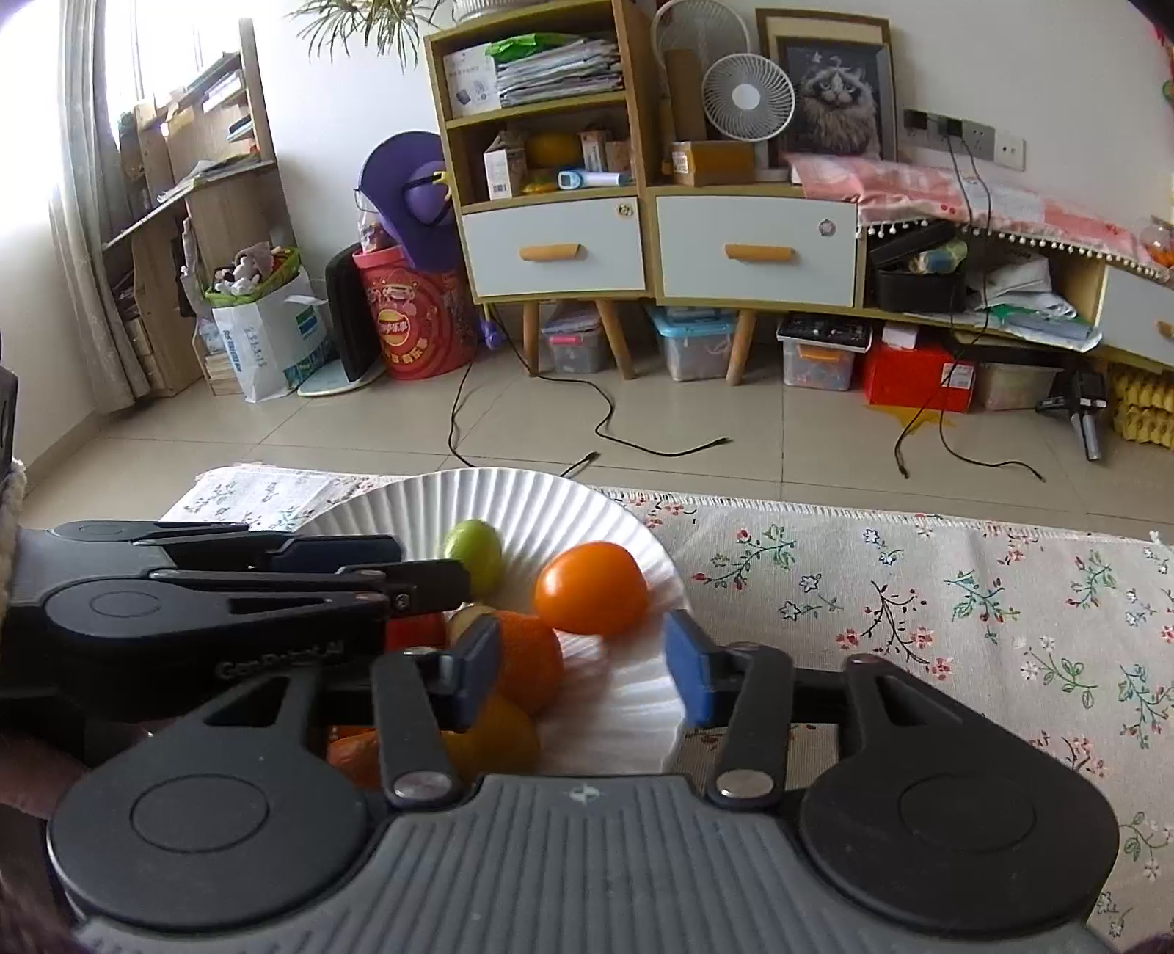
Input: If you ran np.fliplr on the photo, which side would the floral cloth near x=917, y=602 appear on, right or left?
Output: Left
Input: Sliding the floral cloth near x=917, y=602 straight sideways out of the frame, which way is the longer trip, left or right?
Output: Left
